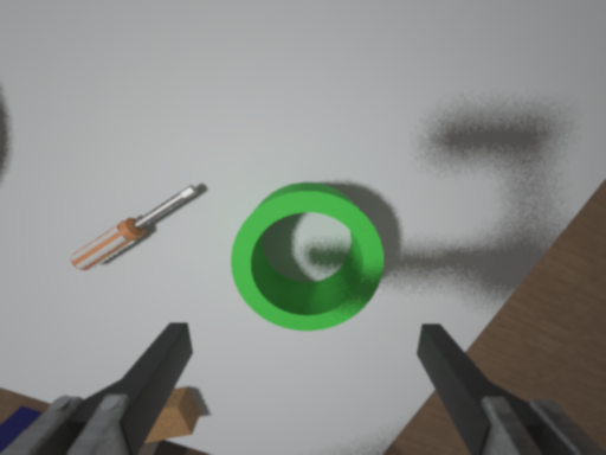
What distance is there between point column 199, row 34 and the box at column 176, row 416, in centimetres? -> 32.7
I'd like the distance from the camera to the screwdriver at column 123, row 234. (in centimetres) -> 19.3
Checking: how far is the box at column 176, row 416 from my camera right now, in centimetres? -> 24.2
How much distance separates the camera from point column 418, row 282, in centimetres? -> 22.4
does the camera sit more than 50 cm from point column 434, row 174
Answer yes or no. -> no
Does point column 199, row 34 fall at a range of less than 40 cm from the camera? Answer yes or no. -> yes
